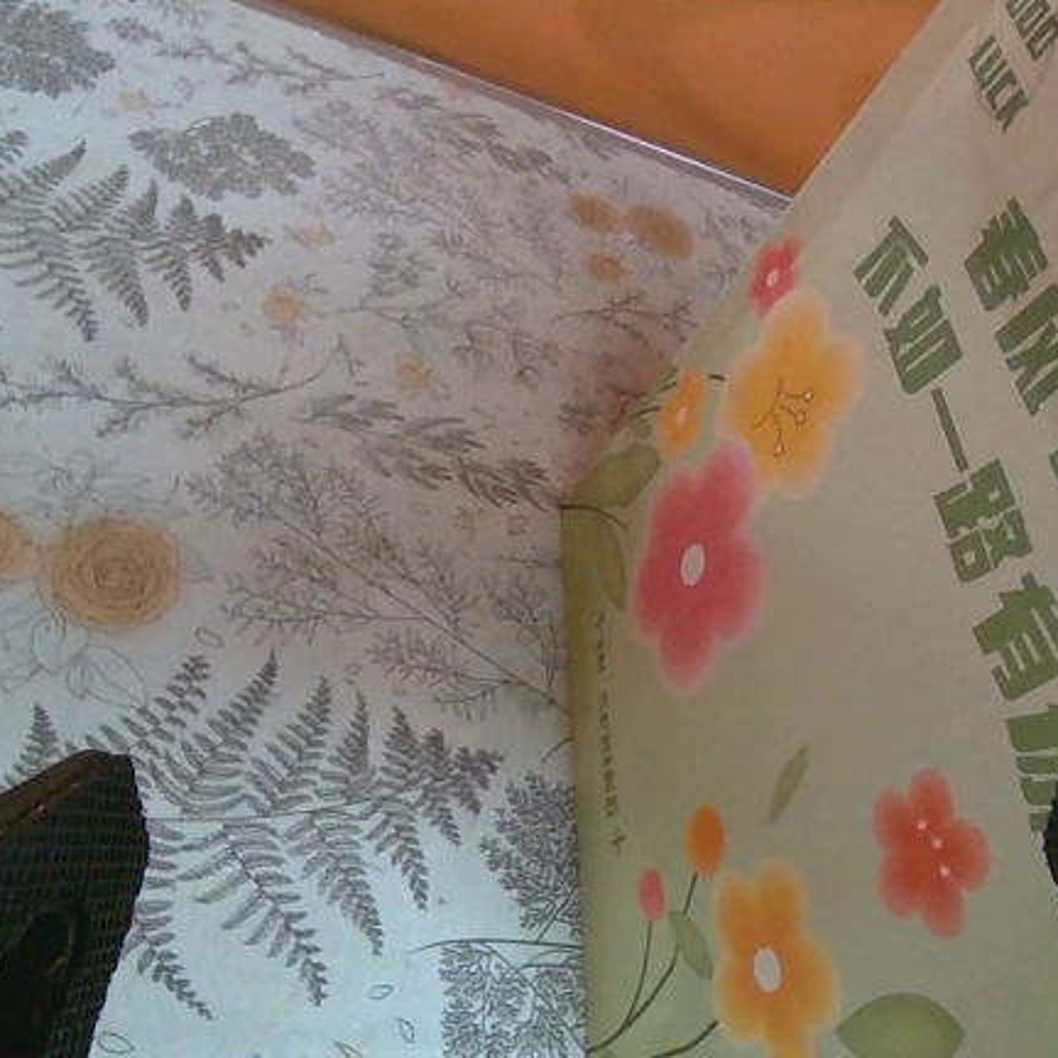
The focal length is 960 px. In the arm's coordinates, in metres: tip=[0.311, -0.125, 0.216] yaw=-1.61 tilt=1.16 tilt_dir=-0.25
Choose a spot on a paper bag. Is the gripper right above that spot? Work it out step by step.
Paper bag: at (983, 495)
Going straight down, the gripper lands at: (253, 1034)
Offset right in the picture ≈ 0.092 m
Offset up in the picture ≈ 0.076 m
Picture right, in the arm's axes = (cos(yaw), sin(yaw)) = (cos(-1.61), sin(-1.61)) = (-0.039, -0.999)
Picture up, in the arm's axes = (-sin(yaw), cos(yaw)) = (0.999, -0.039)
Move = offset right · picture right + offset up · picture up = 0.092 · (-0.039, -0.999) + 0.076 · (0.999, -0.039) = (0.072, -0.095) m
Goal = tip + move = (0.311, -0.125) + (0.072, -0.095) = (0.383, -0.220) m
Length of the move = √(0.072² + (-0.095)²) = 0.119 m
Lined up (within 0.02 m)? 0.119 ≥ 0.02, so no
